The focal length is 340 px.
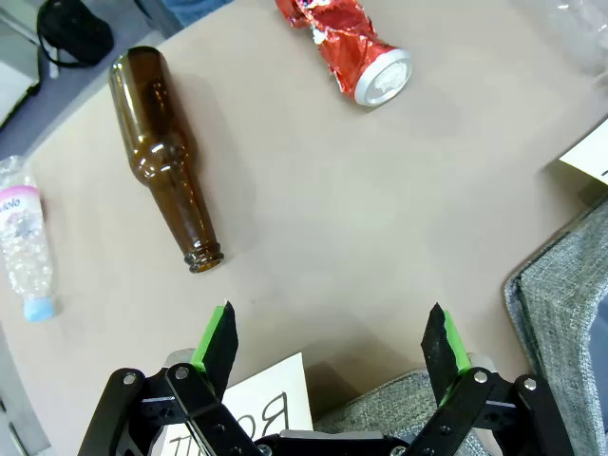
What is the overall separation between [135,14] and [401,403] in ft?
6.73

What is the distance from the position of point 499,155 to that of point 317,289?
17.1 centimetres

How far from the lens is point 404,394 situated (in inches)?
7.91

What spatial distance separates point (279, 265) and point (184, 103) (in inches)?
6.50

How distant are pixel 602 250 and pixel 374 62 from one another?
0.601ft

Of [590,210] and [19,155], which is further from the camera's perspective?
[19,155]

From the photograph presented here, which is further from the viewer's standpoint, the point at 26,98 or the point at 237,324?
the point at 26,98

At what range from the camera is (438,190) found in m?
0.23

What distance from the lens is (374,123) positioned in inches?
9.70

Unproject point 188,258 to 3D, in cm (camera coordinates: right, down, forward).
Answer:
(-7.8, 1.7, 22.3)

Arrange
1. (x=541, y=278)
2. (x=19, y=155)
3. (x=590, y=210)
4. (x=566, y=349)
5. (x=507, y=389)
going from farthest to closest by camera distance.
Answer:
(x=19, y=155), (x=590, y=210), (x=541, y=278), (x=566, y=349), (x=507, y=389)

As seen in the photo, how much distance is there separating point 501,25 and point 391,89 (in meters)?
0.14

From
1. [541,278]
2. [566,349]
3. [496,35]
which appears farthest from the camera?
[496,35]

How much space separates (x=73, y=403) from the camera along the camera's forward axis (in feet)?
0.88

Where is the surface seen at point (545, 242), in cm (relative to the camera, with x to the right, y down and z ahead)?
(18.3, 0.7, 21.7)

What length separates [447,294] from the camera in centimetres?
22.7

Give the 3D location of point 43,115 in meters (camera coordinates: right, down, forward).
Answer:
(-1.489, -0.671, 1.481)

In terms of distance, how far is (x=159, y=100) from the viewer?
230 millimetres

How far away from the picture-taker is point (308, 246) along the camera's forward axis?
0.25 meters

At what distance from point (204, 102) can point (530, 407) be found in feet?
0.97

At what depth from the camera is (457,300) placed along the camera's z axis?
22.5 cm

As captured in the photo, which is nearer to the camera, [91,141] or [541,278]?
[541,278]

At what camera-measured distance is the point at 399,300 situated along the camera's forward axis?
0.761 feet
